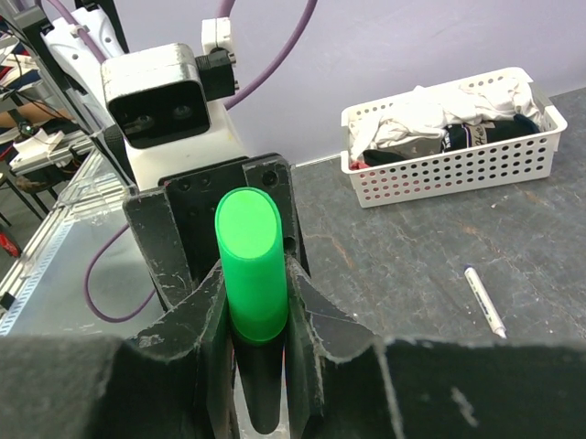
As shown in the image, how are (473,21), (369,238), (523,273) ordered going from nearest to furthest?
(523,273), (369,238), (473,21)

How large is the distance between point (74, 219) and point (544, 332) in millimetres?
957

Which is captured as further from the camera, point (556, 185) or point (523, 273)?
point (556, 185)

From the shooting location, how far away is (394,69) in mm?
764

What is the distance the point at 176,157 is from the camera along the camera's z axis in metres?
0.201

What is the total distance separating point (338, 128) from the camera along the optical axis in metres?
0.842

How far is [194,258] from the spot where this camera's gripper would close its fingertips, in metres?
0.059

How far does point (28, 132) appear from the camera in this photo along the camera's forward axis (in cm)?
128.2

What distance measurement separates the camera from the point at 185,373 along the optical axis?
0.206 feet

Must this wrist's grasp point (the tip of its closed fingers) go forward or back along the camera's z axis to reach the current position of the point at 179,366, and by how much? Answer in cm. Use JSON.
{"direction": "back", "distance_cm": 9.1}

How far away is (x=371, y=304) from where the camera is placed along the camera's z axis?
20.43 inches

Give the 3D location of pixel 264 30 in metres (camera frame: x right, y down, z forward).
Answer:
(-0.053, -0.340, 0.708)

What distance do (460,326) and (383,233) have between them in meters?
0.181

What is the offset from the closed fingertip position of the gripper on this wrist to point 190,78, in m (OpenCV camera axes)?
(-0.031, -0.078, 0.019)

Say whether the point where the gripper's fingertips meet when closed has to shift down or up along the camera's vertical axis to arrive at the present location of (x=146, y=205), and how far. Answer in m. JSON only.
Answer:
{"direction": "up", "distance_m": 0.024}

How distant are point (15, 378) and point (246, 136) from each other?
844mm

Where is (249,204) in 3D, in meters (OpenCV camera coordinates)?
(-0.011, -0.004, 0.094)

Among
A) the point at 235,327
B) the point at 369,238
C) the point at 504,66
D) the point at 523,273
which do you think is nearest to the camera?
the point at 235,327

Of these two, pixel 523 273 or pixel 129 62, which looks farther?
pixel 523 273

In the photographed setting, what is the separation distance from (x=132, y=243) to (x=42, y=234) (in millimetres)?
332

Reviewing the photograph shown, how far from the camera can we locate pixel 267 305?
0.324ft

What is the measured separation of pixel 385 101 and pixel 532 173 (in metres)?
0.266

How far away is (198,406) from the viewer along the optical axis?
0.075 metres

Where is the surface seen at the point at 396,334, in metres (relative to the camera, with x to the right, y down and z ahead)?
(0.122, 0.136, 0.476)

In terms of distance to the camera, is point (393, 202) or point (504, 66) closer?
point (393, 202)

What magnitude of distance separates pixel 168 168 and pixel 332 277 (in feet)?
1.321

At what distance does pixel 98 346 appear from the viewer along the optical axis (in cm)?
3.9
